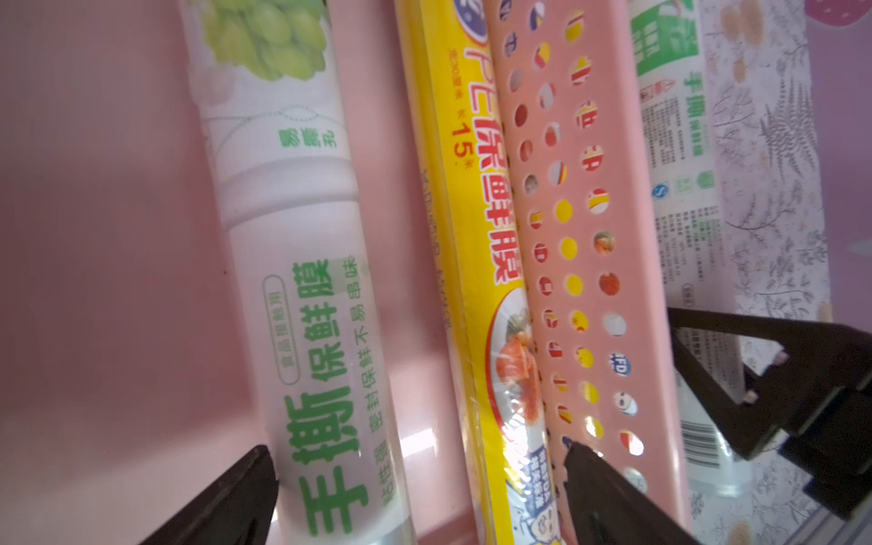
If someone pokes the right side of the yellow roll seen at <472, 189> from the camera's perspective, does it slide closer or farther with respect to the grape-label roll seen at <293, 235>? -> closer
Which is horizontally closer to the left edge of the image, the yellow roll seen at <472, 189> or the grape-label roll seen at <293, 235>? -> the grape-label roll
